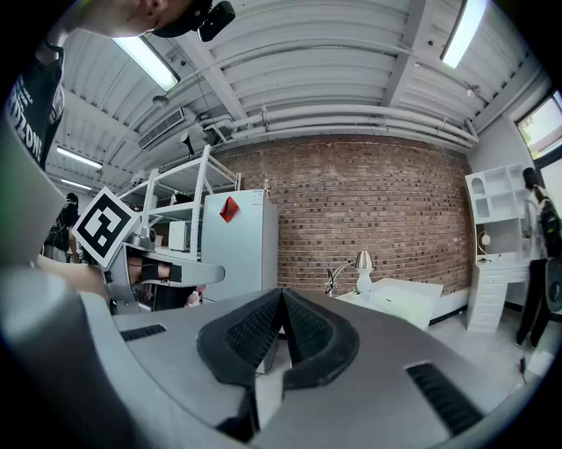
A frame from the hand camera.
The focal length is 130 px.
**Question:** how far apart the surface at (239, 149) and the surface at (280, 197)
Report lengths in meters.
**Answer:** 1.05

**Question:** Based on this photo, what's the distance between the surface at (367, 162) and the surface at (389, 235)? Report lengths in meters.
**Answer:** 0.90

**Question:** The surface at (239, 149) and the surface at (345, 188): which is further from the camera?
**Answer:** surface at (239, 149)

